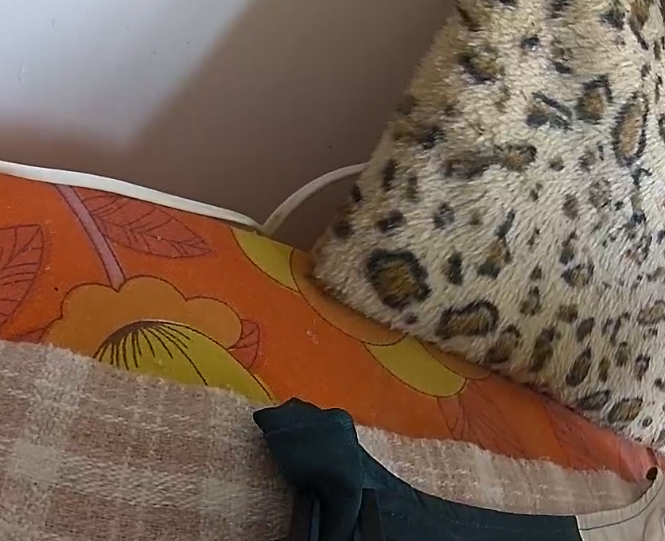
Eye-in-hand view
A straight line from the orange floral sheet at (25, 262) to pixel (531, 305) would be 7.7 inches long.
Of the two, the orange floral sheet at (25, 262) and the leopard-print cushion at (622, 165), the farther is the leopard-print cushion.
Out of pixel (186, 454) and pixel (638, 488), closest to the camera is pixel (186, 454).
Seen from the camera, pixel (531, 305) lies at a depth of 7.9 inches.
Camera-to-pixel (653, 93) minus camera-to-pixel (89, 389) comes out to 2.3 inches.
